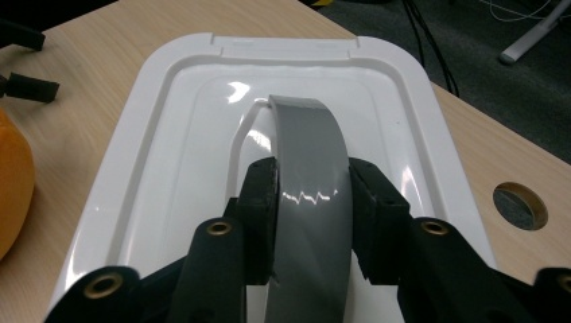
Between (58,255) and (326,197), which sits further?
(58,255)

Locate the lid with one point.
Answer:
(167,147)

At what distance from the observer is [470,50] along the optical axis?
1.41 meters

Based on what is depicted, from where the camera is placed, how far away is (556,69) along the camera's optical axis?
4.468 ft

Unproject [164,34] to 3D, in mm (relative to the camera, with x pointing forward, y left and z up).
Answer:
(385, 159, 168)

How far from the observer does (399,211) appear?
75 millimetres

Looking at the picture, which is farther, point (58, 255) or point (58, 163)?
point (58, 163)

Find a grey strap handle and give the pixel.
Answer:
(306,137)

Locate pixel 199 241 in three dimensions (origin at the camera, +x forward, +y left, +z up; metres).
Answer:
(0.066, 0.019, -0.018)

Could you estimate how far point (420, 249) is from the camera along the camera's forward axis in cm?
6.4

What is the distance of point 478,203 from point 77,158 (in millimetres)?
394

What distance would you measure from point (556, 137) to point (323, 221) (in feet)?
4.97

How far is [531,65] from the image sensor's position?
53.87 inches

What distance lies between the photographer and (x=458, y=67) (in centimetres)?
133.9

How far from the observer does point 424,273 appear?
61 millimetres

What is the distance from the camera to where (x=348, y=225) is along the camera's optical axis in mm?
87

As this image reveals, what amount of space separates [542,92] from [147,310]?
5.641ft

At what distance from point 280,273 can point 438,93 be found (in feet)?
1.14

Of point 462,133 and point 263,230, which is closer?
point 263,230
